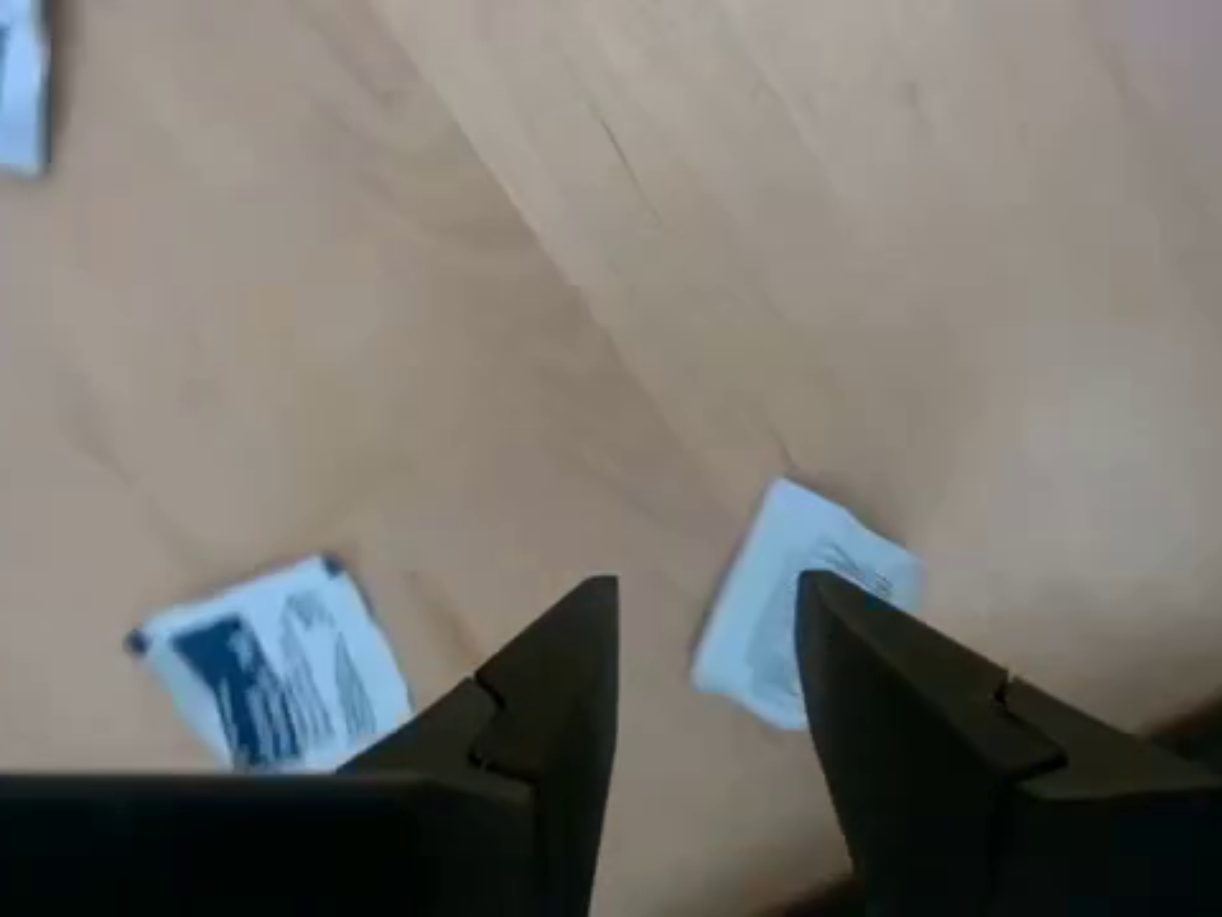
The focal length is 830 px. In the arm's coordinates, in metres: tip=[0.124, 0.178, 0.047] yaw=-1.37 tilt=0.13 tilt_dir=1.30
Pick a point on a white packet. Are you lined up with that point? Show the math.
White packet: pixel (765, 597)
Where the gripper would land: (711, 476)
Offset right in the picture ≈ 0.011 m
Offset up in the picture ≈ -0.025 m
Picture right, in the arm's axes = (cos(yaw), sin(yaw)) = (cos(-1.37), sin(-1.37)) = (0.199, -0.980)
Picture up, in the arm's axes = (-sin(yaw), cos(yaw)) = (0.980, 0.199)
Move = offset right · picture right + offset up · picture up = 0.011 · (0.199, -0.980) + (-0.025) · (0.980, 0.199) = (-0.022, -0.016) m
New position = tip + move = (0.124, 0.178) + (-0.022, -0.016) = (0.102, 0.162) m
Length of the move = √((-0.022)² + (-0.016)²) = 0.027 m
Lined up (within 0.02 m)? 0.027 ≥ 0.02, so no
